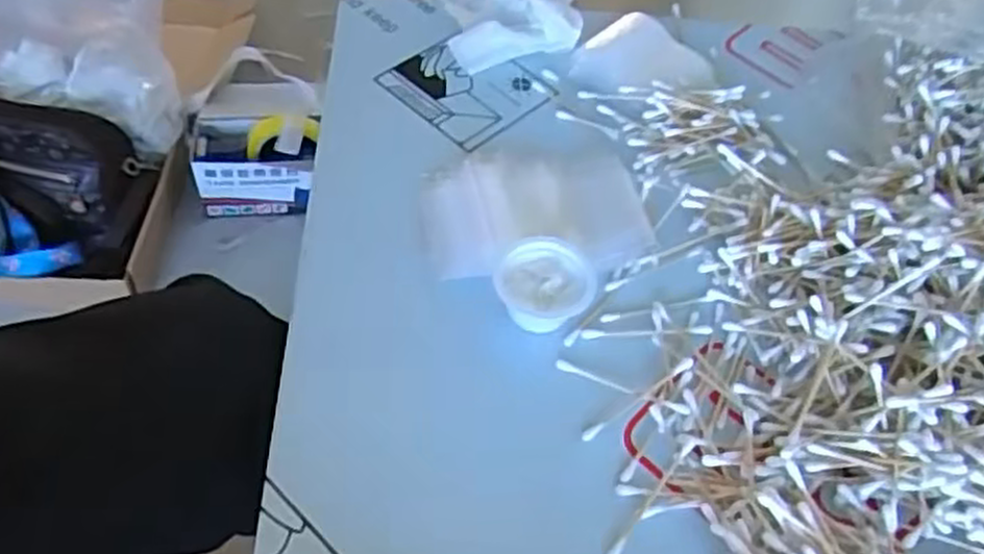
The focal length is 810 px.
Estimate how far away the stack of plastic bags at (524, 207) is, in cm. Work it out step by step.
Edge pixels: (421, 221), (647, 214)
Real span ≈ 13.6 cm
Span in pixels = √((647 - 421)² + (221 - 214)²) = 226 px
Distance from the camera = focal length × real span / span in pixels = 810 × 13.6 / 226 = 48.7 cm
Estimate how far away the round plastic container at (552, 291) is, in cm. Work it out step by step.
Edge pixels: (506, 310), (586, 257)
Real span ≈ 5.2 cm
Span in pixels = √((586 - 506)² + (310 - 257)²) = 96 px
Distance from the camera = focal length × real span / span in pixels = 810 × 5.2 / 96 = 43.9 cm
